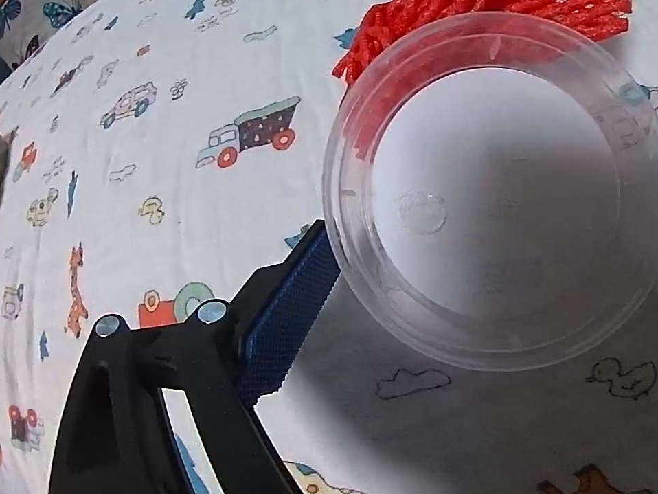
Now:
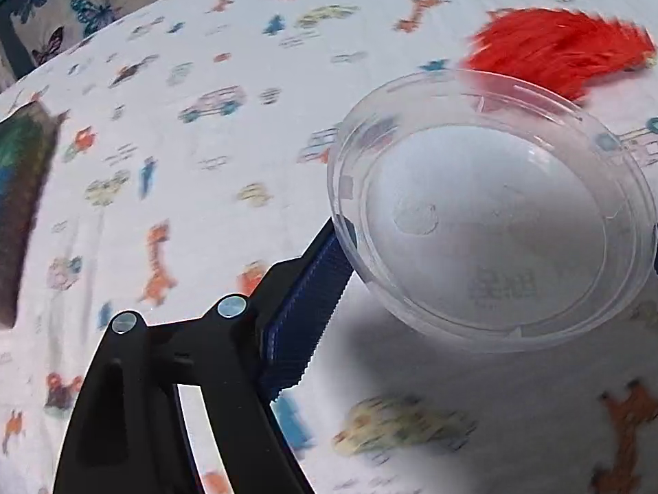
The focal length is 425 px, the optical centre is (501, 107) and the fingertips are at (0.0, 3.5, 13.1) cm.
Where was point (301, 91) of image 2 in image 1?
[207, 80]
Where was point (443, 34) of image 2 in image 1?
out of view
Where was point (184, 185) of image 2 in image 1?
[98, 201]
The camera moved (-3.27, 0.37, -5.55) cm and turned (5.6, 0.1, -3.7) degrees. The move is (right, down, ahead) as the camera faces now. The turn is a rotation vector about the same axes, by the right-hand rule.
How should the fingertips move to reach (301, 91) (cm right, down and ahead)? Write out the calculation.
Match in image 1: (207, 80)
Lens distortion: too large to triangulate
Depth by eye ≈ 24.5 cm
Right of the camera ≈ -12.6 cm
Down from the camera ≈ -1.0 cm
From the fingertips = (right, down, depth) - fingertips = (-12.6, -1.0, 24.5) - (0.0, 3.5, 13.1) = (-12.6, -4.5, 11.4) cm
Would closing now pinch that exact spot? no
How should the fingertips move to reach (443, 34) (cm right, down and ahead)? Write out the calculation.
Match in image 1: out of view, so can't triangulate
Depth by eye ≈ 28.0 cm
Right of the camera = (x - centre x) × depth / focal length = (443 - 501) × 28.0 / 425 = -3.8 cm
Down from the camera = (y - centre y) × depth / focal length = (34 - 107) × 28.0 / 425 = -4.8 cm
From the fingertips = (right, down, depth) - fingertips = (-3.8, -4.8, 28.0) - (0.0, 3.5, 13.1) = (-3.8, -8.3, 14.9) cm
Would closing now pinch that exact spot? no
